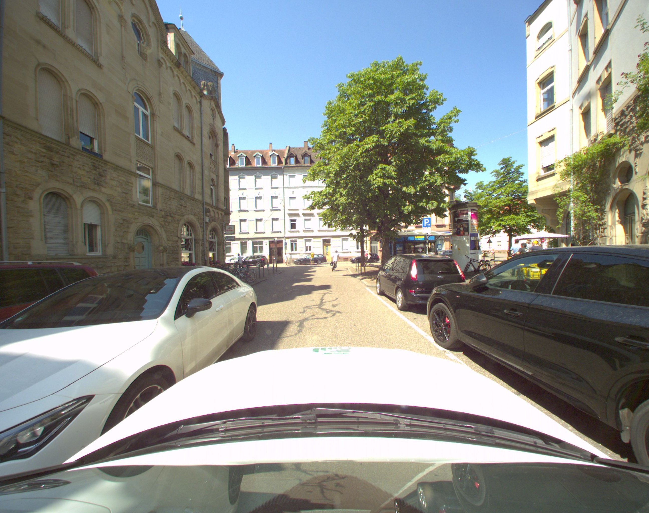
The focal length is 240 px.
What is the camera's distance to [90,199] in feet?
29.7

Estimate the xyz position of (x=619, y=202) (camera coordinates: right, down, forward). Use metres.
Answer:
(10.11, -1.82, 8.44)

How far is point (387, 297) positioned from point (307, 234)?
3168 cm

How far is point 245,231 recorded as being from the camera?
39.8m

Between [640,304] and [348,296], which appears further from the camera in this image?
[348,296]

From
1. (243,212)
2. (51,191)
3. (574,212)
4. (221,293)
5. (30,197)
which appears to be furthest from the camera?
(243,212)

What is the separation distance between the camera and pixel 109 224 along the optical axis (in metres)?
9.78

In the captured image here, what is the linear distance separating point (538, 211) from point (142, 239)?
22.3 metres

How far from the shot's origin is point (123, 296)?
3.56 m

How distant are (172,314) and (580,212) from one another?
44.7 ft

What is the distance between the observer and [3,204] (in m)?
6.51

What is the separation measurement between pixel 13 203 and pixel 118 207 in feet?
11.4

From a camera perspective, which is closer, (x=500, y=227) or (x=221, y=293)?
(x=221, y=293)

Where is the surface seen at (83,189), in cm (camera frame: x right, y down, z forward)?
(-890, -234, 880)

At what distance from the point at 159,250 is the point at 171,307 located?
12.7 m

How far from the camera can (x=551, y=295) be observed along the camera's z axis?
2.29m

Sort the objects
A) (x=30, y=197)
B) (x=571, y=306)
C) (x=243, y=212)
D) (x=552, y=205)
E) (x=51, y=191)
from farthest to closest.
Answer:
1. (x=243, y=212)
2. (x=552, y=205)
3. (x=51, y=191)
4. (x=30, y=197)
5. (x=571, y=306)

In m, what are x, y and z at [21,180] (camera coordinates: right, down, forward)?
(-8.80, -2.12, 6.95)

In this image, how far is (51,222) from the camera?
7821mm

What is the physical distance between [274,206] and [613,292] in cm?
4030

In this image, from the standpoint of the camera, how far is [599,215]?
31.1 ft

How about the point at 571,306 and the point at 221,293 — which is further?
the point at 221,293

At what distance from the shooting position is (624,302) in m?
1.80
